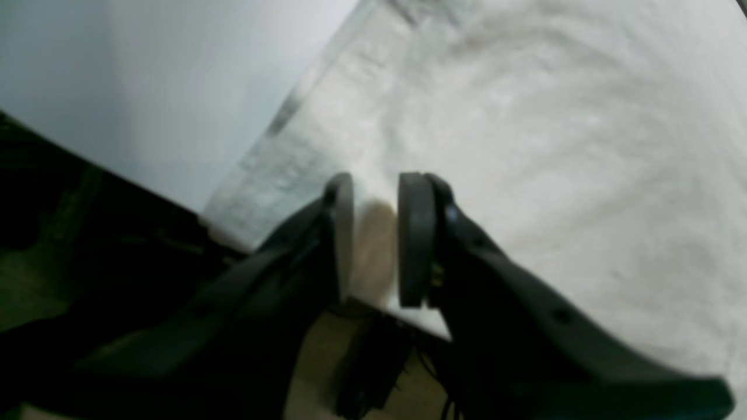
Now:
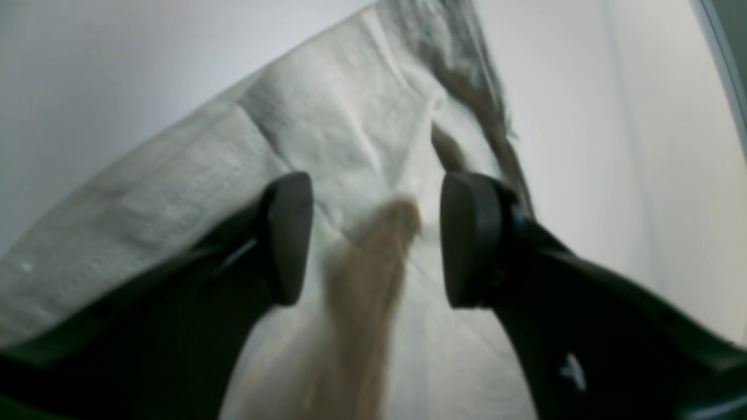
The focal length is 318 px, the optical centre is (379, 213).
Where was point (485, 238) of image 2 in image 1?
on the gripper
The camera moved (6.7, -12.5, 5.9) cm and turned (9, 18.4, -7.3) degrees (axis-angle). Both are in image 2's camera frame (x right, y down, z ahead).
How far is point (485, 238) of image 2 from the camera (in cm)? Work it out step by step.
Match in image 1: it moves with the camera, so can't triangulate
Depth by eye ≈ 8.0 cm
